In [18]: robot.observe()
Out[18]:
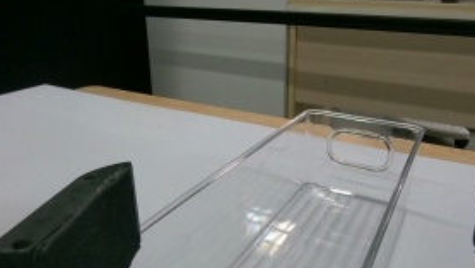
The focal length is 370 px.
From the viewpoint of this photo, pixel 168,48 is 1.85 metres away.
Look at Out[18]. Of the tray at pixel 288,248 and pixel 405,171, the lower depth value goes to pixel 405,171.
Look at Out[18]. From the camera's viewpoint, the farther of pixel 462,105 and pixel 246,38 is pixel 246,38.
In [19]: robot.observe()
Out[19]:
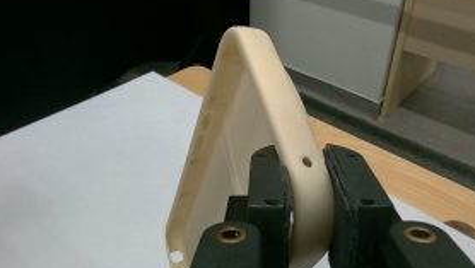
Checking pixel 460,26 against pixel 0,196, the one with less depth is pixel 0,196.
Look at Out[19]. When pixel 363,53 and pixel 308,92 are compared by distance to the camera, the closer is pixel 363,53.
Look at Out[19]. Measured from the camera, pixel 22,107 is 1.23 metres away.
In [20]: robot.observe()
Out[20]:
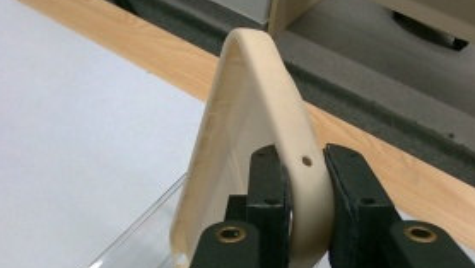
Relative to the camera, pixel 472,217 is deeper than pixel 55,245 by 0.07 metres.
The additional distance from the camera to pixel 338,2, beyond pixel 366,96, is 0.50 metres.
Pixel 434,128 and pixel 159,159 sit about 1.31 metres from each other.
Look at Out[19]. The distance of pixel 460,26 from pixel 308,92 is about 0.75 metres.
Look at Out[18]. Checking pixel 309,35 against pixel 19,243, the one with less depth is pixel 19,243.
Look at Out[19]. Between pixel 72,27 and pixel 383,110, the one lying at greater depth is pixel 383,110.
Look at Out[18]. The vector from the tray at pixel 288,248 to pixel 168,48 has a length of 1.71 metres.
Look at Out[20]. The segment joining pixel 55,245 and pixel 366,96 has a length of 1.36 metres.
